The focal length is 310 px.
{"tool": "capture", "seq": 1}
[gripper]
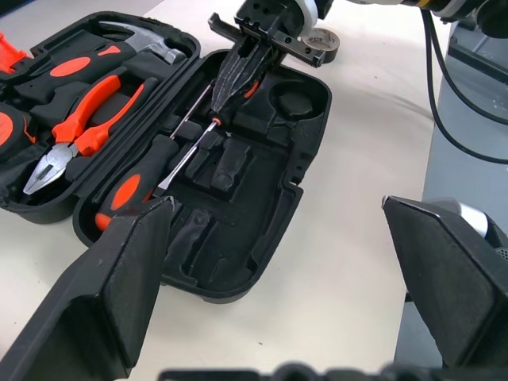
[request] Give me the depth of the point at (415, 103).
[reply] The depth of the point at (415, 103) is 0.360 m.
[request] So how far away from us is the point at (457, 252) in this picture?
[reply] Measured from the camera, the point at (457, 252) is 0.067 m away.
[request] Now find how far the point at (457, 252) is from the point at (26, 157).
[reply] The distance of the point at (26, 157) from the point at (457, 252) is about 0.280 m.
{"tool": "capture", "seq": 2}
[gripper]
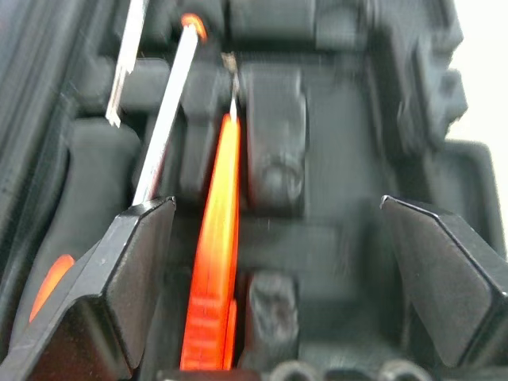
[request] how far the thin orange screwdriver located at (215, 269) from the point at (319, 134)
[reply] The distance of the thin orange screwdriver located at (215, 269) from the point at (319, 134) is about 0.065 m.
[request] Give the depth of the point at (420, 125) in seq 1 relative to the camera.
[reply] The estimated depth of the point at (420, 125) in seq 1 from the camera is 0.341 m.
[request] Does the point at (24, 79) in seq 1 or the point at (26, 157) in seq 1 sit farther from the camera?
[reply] Of the point at (24, 79) in seq 1 and the point at (26, 157) in seq 1, the camera is farther from the point at (24, 79) in seq 1.
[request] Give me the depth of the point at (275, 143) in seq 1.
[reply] The distance from the camera to the point at (275, 143) in seq 1 is 0.282 m.
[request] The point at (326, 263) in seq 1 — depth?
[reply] Looking through the camera, the point at (326, 263) in seq 1 is about 0.240 m away.
